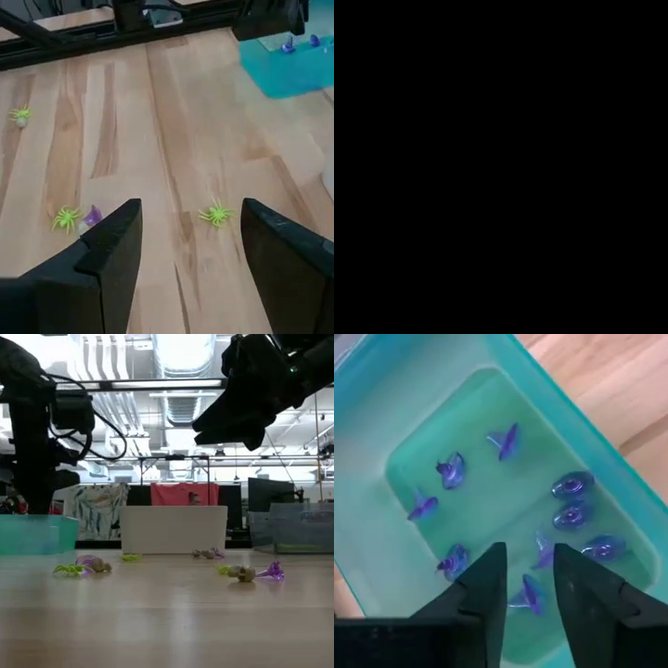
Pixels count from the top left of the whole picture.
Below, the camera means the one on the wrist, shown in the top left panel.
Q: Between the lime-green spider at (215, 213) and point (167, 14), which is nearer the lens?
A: lime-green spider at (215, 213)
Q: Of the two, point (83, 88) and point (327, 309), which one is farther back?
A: point (83, 88)
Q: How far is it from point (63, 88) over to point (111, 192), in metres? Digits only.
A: 0.226
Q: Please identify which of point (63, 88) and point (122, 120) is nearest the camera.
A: point (122, 120)
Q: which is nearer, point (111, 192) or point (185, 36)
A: point (111, 192)
